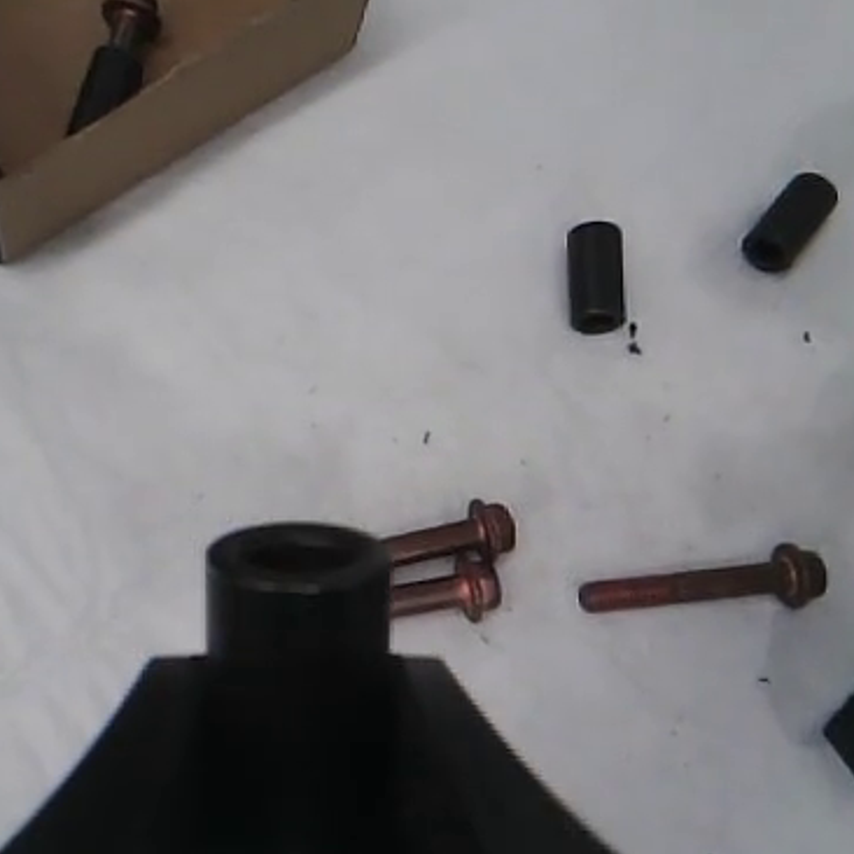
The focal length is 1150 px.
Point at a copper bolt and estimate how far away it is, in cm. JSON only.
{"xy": [792, 575], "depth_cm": 34.3}
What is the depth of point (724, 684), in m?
0.342
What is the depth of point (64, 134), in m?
0.370
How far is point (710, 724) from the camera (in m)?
0.338
